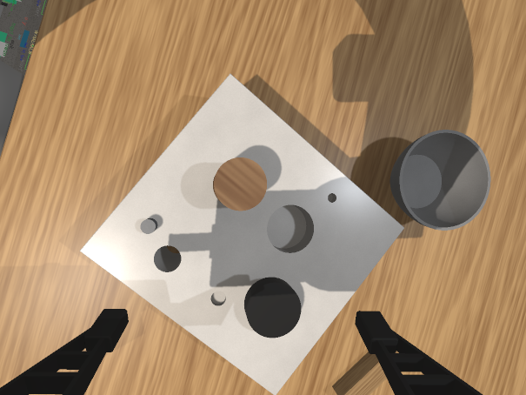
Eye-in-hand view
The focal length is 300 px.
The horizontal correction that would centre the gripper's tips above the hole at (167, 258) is 0.043 m.
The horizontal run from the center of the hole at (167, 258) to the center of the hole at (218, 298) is 0.044 m.
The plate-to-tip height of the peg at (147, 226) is 0.008 m.
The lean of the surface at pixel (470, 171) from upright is 19 degrees.
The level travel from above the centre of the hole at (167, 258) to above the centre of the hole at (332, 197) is 0.121 m.
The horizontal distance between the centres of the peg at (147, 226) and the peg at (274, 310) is 0.098 m.
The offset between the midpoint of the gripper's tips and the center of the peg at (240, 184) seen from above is 0.059 m.
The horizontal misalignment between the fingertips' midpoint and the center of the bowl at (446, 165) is 0.188 m.
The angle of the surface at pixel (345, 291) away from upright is 90 degrees.
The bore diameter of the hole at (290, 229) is 0.034 m.
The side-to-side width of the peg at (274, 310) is 0.037 m.
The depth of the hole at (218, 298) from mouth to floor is 0.004 m.
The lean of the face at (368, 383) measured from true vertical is 90 degrees.
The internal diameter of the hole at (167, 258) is 0.018 m.
